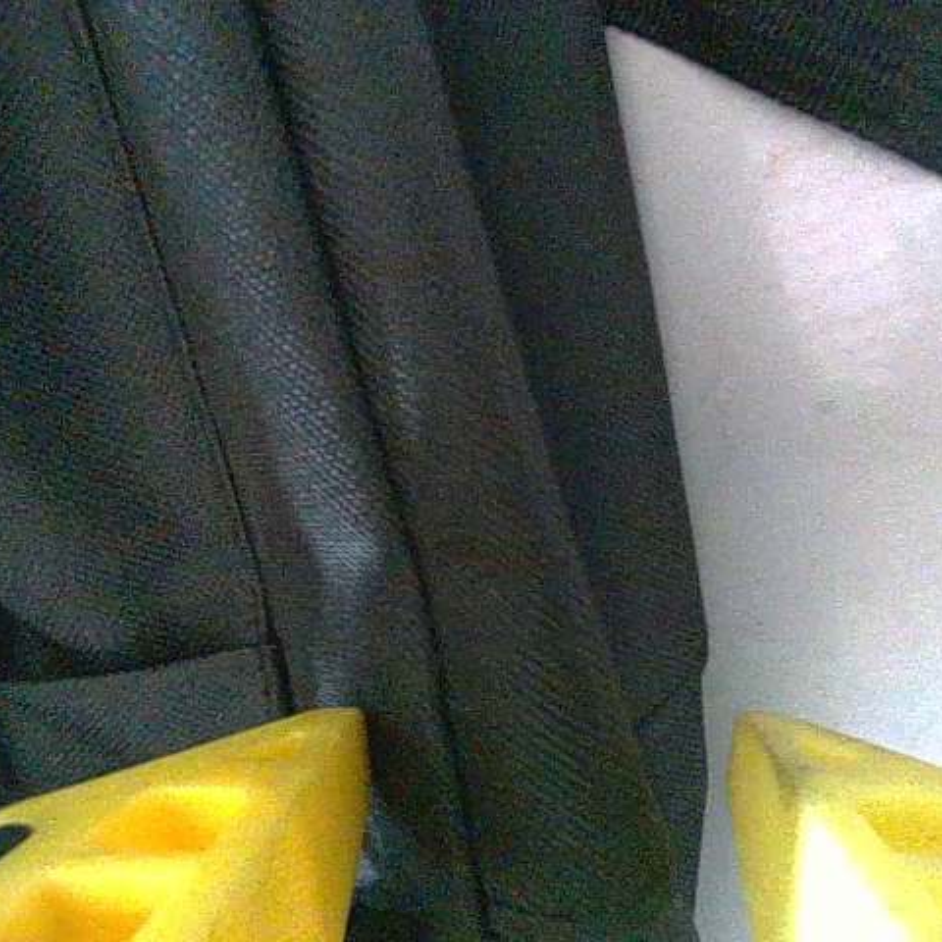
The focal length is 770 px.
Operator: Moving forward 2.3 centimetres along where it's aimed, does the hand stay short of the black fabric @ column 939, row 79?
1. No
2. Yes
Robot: 2. Yes
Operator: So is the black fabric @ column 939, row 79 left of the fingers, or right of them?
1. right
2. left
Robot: 1. right
